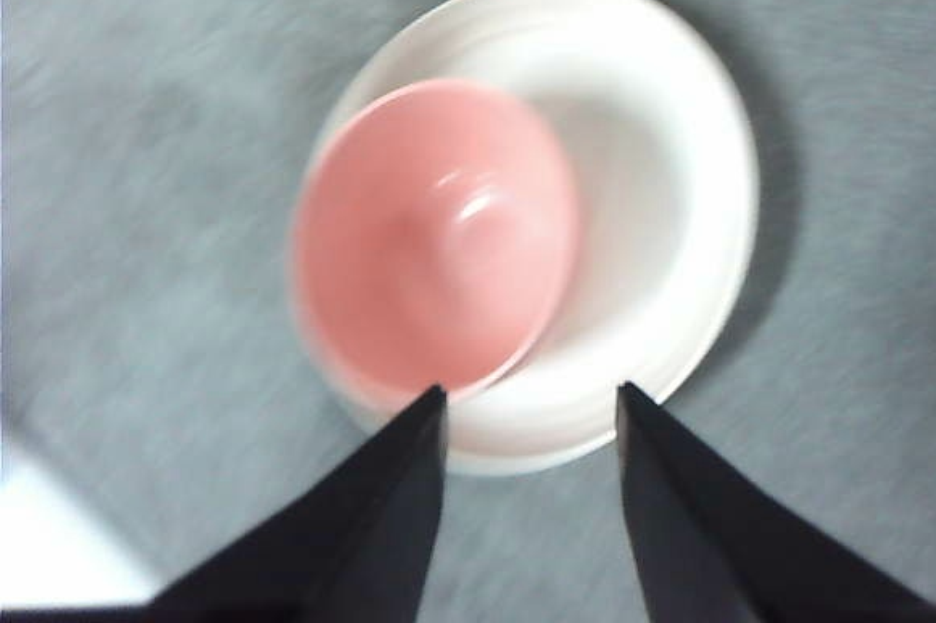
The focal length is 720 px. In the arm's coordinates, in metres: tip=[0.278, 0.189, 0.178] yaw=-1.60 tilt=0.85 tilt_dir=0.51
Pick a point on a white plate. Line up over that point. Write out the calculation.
White plate: at (638, 99)
Where the gripper would land: (748, 448)
Gap right in the image ≈ -0.028 m
Gap up in the image ≈ 0.132 m
Image right, in the arm's axes = (cos(yaw), sin(yaw)) = (cos(-1.60), sin(-1.60)) = (-0.029, -1.000)
Image up, in the arm's axes = (-sin(yaw), cos(yaw)) = (1.000, -0.029)
Move = gap right × image right + gap up × image up = -0.028 × (-0.029, -1.000) + 0.132 × (1.000, -0.029) = (0.133, 0.024) m
Target = tip + move = (0.278, 0.189) + (0.133, 0.024) = (0.411, 0.213) m
Length of the move = √(0.133² + 0.024²) = 0.135 m
Lined up already (within 0.02 m)? 0.135 ≥ 0.02, so no
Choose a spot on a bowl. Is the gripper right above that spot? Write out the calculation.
Bowl: at (439, 216)
Where the gripper would land: (748, 448)
Gap right in the image ≈ -0.119 m
Gap up in the image ≈ 0.096 m
Image right, in the arm's axes = (cos(yaw), sin(yaw)) = (cos(-1.60), sin(-1.60)) = (-0.029, -1.000)
Image up, in the arm's axes = (-sin(yaw), cos(yaw)) = (1.000, -0.029)
Move = gap right × image right + gap up × image up = -0.119 × (-0.029, -1.000) + 0.096 × (1.000, -0.029) = (0.099, 0.116) m
Target = tip + move = (0.278, 0.189) + (0.099, 0.116) = (0.377, 0.305) m
Length of the move = √(0.099² + 0.116²) = 0.153 m
Lined up (within 0.02 m)? 0.153 ≥ 0.02, so no
